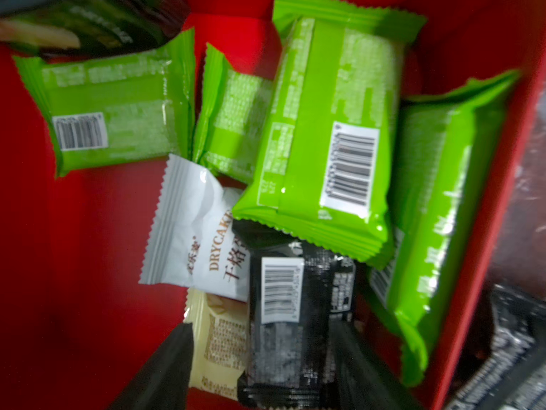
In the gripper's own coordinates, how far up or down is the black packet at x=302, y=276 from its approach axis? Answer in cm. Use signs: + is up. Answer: +2.1
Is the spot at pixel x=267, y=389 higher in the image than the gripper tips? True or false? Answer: false
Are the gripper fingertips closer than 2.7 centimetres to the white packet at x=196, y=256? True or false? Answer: false
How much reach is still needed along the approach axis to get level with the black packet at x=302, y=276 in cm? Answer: 0.7
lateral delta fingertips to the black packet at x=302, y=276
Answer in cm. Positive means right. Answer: +1.5
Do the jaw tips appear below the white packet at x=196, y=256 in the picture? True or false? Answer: true
